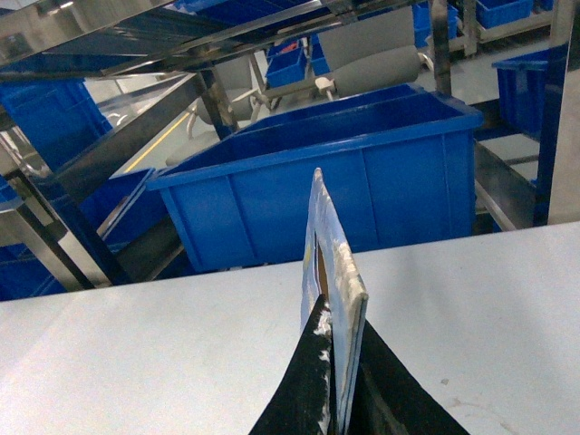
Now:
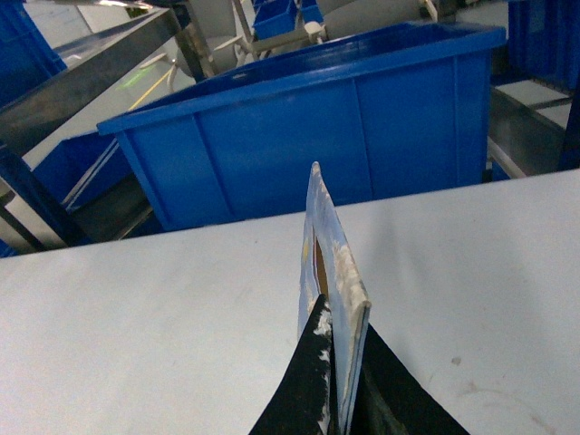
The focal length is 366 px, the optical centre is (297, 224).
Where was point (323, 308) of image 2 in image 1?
on the gripper
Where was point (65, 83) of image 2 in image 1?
[113, 142]
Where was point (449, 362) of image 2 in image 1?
[438, 382]
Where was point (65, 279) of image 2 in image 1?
[114, 314]
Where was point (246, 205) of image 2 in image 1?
[268, 250]
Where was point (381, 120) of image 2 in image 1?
[385, 182]
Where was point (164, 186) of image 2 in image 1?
[198, 233]
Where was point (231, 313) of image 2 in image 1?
[261, 343]
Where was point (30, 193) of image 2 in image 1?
[84, 237]
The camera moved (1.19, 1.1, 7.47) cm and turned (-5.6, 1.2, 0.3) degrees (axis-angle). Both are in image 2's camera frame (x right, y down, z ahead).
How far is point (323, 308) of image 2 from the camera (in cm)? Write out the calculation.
Match in image 1: it moves with the camera, so can't triangulate
Depth by eye ≈ 8.8 cm
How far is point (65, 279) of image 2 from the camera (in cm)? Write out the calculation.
Match in image 1: (114, 314)
Lens distortion: small
With the camera's turn undone = (114, 314) rotated by (5.6, -1.2, -0.3) degrees = (108, 279)
Shift in x = 108 - 65 = 43 px
Pixels from centre = 108 - 297 = -189 px
Depth = (focal length · move right - pixels from centre · move ahead) / shift = (366 · 1.19 - (-189) · 7.47) / 43 = (435.54 - (-1411.83)) / 43 = 1847.37 / 43 = 43.0 cm
